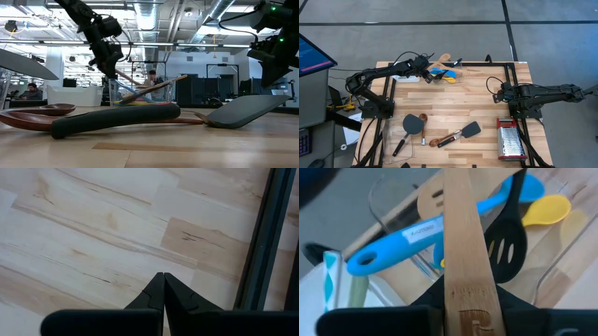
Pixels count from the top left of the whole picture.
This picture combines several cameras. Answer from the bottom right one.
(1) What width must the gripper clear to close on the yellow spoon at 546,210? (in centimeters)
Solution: 5.9cm
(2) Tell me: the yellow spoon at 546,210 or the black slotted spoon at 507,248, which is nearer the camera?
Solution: the black slotted spoon
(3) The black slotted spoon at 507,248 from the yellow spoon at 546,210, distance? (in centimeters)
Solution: 9.8cm
